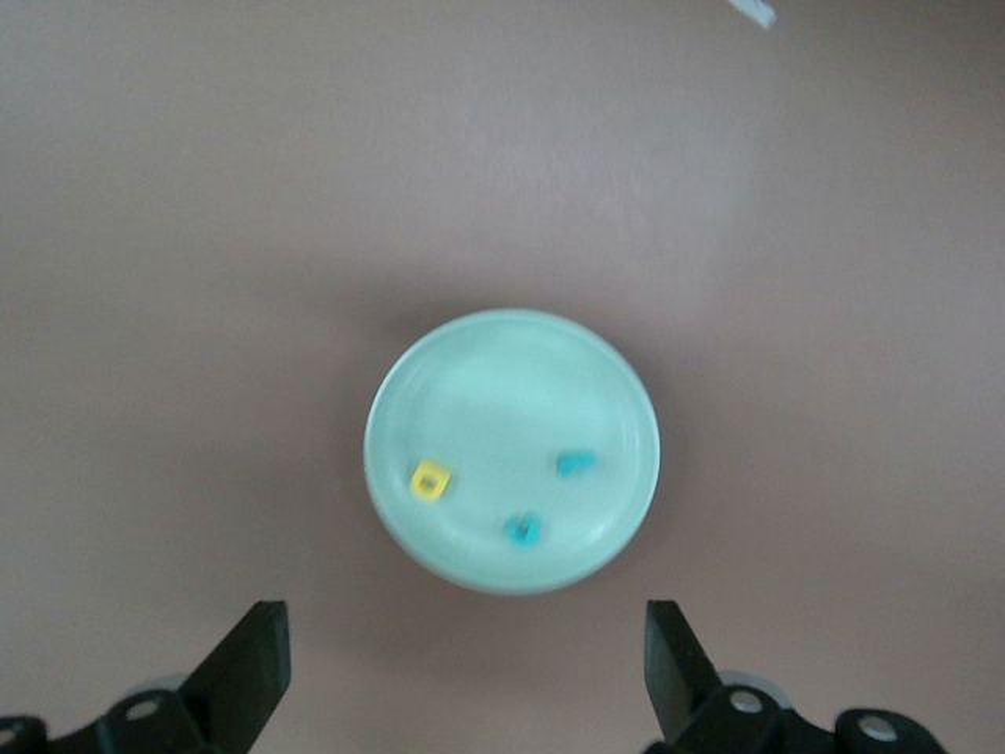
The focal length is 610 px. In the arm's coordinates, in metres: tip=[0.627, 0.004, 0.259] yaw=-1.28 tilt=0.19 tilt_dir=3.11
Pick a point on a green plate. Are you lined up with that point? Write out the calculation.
Green plate: pixel (511, 401)
Where the gripper would land: (514, 373)
Error right in the picture ≈ -0.003 m
Error up in the picture ≈ -0.019 m
Picture right, in the arm's axes = (cos(yaw), sin(yaw)) = (cos(-1.28), sin(-1.28)) = (0.287, -0.958)
Picture up, in the arm's axes = (-sin(yaw), cos(yaw)) = (0.958, 0.287)
Move = error right × picture right + error up × picture up = -0.003 × (0.287, -0.958) + (-0.019) × (0.958, 0.287) = (-0.019, -0.003) m
New position = tip + move = (0.627, 0.004) + (-0.019, -0.003) = (0.608, 0.001) m
Distance to move = √((-0.019)² + (-0.003)²) = 0.019 m
Lined up (within 0.02 m)? 0.019 < 0.02, so yes
